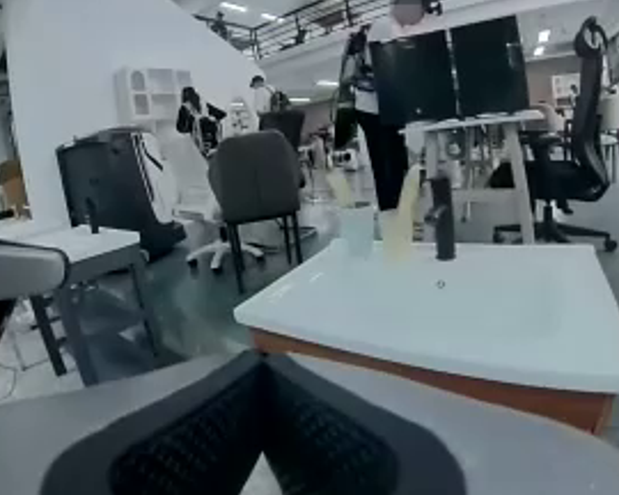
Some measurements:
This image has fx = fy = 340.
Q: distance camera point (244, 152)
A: 1.375 m.
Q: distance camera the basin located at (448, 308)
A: 0.523 m.
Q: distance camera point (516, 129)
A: 1.179 m.
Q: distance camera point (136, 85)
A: 2.967 m.
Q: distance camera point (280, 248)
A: 2.304 m.
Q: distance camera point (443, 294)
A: 0.570 m.
